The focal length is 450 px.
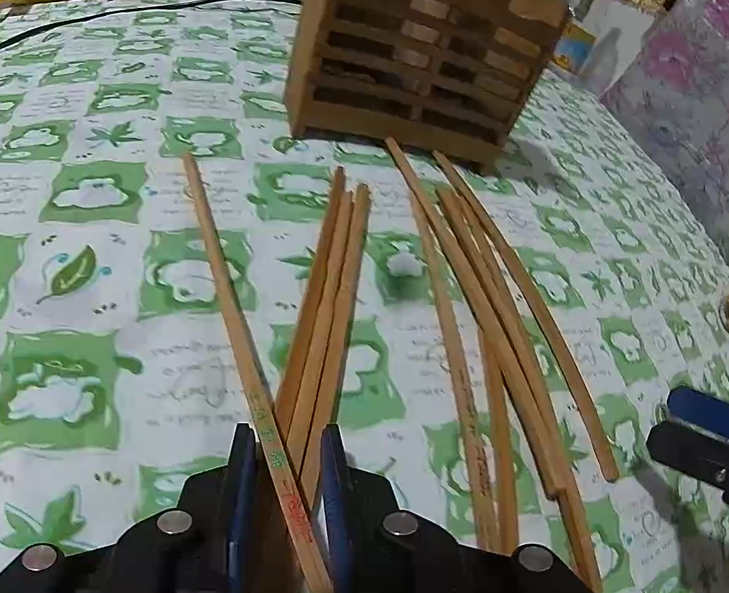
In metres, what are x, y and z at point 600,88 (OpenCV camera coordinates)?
(0.513, -0.437, 0.770)

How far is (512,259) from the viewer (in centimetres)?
23.2

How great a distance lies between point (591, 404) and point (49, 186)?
0.880 ft

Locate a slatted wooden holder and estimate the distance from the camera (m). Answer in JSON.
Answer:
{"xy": [422, 45], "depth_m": 0.222}

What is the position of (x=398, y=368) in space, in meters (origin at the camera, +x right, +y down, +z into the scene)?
(0.013, 0.027, 0.164)

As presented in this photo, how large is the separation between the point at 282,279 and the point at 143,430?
8.0cm

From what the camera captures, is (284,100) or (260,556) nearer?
(260,556)

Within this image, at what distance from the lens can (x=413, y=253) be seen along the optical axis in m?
0.210

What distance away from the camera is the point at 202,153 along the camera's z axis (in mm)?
207

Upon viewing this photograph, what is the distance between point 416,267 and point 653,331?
188 mm

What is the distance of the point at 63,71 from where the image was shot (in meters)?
0.227

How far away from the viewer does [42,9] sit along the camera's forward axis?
322 millimetres

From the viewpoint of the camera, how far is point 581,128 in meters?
0.502

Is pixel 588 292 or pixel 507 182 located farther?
pixel 507 182

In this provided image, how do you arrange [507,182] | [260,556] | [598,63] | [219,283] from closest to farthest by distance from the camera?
[260,556] < [219,283] < [507,182] < [598,63]

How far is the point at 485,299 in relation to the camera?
202 mm

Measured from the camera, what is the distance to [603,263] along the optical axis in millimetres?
282

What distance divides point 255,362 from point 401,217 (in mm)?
118
